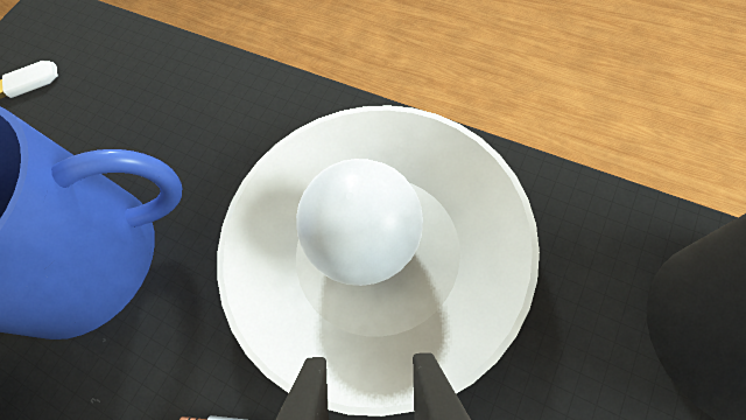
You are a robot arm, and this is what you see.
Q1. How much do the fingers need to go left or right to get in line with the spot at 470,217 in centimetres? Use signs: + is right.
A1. +5.2

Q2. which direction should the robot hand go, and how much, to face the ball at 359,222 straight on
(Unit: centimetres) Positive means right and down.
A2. -0.3, -2.9

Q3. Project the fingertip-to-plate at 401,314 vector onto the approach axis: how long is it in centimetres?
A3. 11.3

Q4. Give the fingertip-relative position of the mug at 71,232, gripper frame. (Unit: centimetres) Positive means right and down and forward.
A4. -12.5, -2.4, +9.6

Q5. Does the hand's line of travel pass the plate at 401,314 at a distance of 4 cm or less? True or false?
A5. True.

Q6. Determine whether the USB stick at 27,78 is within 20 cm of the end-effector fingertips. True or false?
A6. False.

